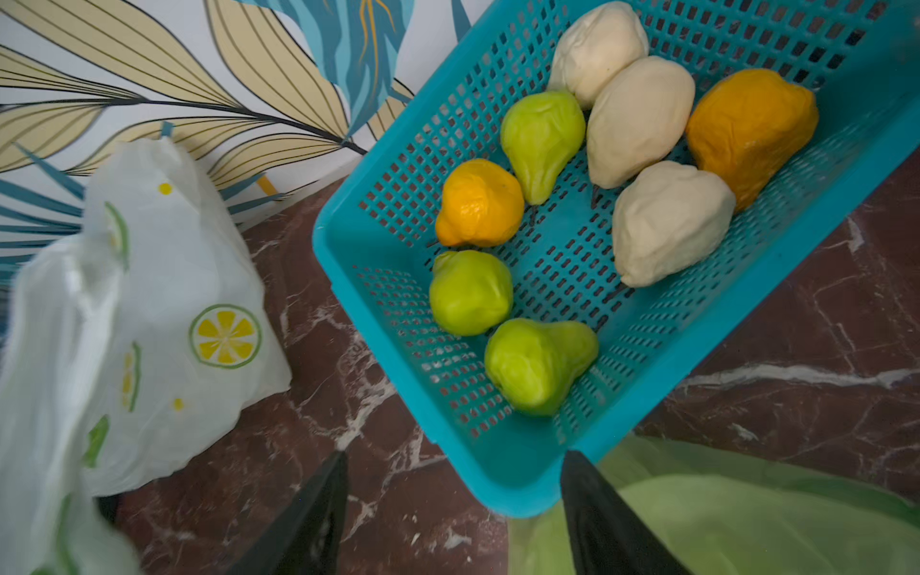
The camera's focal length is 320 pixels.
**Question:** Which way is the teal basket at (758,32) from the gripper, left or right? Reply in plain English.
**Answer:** Should be right.

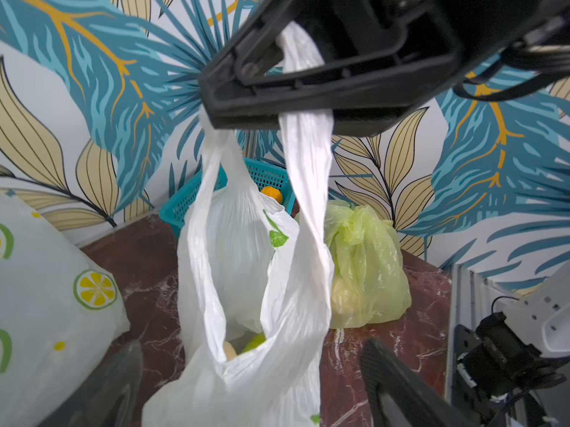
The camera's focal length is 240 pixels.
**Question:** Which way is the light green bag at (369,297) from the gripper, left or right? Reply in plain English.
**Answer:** Should be right.

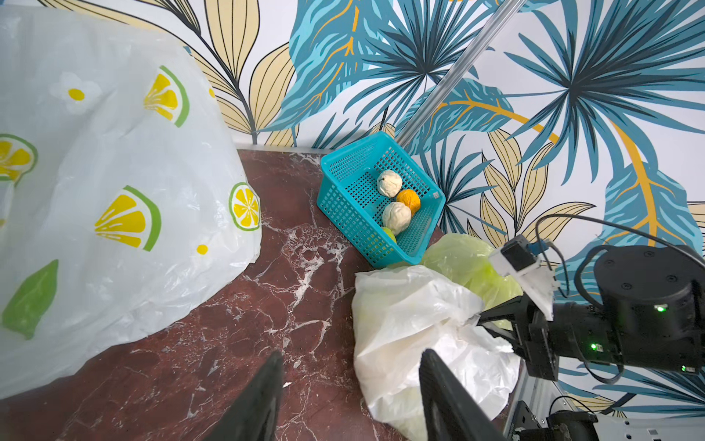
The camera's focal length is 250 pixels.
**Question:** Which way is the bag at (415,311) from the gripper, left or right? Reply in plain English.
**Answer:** Should be right.

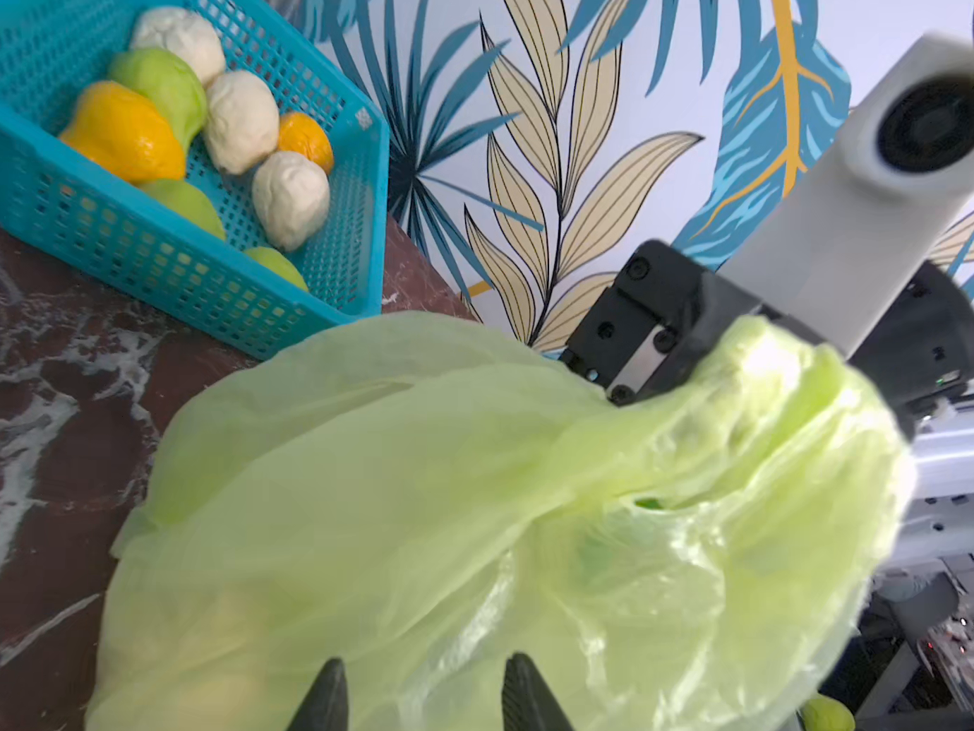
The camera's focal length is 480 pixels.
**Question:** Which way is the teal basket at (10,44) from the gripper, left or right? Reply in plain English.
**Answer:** Should be left.

